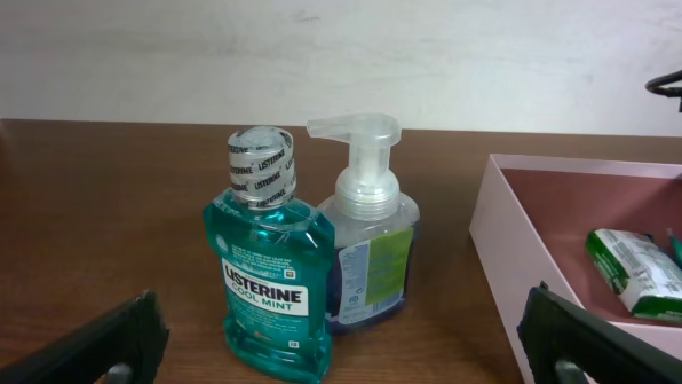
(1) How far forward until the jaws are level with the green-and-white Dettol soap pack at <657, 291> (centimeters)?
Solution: ~15.1 centimeters
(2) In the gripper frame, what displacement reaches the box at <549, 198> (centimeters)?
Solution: right 20.2 centimeters, down 10.8 centimeters, forward 25.1 centimeters
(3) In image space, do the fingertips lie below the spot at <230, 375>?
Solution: no
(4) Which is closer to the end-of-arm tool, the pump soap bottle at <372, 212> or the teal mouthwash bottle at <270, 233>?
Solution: the teal mouthwash bottle
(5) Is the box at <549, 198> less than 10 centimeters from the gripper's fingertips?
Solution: no
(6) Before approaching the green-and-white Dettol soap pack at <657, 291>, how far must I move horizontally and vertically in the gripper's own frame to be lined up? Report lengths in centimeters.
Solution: right 24.6 centimeters, down 13.6 centimeters
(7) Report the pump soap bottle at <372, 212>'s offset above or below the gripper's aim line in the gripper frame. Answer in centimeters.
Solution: down 4.8 centimeters
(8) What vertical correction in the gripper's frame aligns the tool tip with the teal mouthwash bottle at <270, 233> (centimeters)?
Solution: down 3.4 centimeters
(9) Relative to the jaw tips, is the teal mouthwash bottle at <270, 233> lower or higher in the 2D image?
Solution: higher
